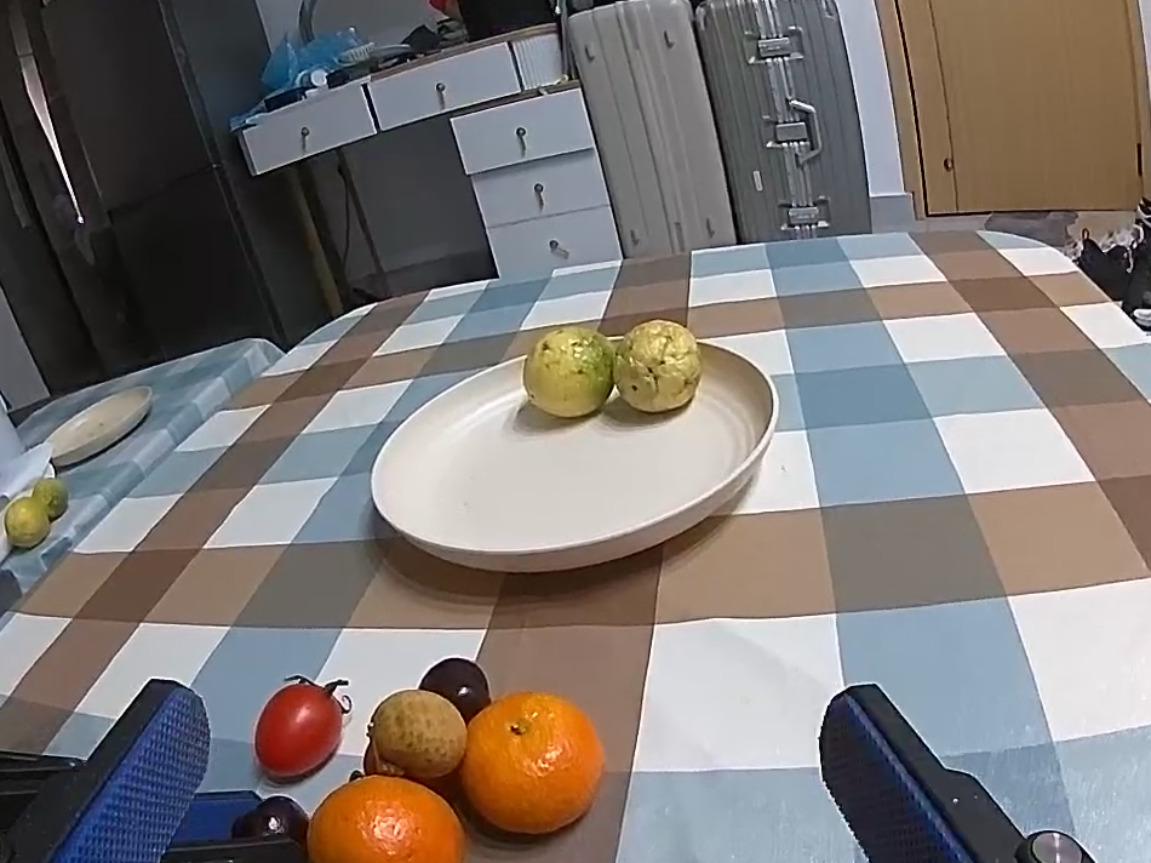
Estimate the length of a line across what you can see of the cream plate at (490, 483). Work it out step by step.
Physical size: about 19.6 cm
Opposite edges: (372, 477), (766, 446)
Size in the image = sqrt((766 - 372)^2 + (477 - 446)^2) = 395 px
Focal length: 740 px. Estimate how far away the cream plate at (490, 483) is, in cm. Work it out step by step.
Distance = focal length * physical size / size in the image = 740 * 19.6 / 395 = 36.7 cm
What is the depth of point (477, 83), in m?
1.807
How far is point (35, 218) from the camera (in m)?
2.459
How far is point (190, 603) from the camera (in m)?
0.371
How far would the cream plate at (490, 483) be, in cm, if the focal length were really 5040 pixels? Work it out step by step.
Distance = focal length * physical size / size in the image = 5040 * 19.6 / 395 = 250.1 cm
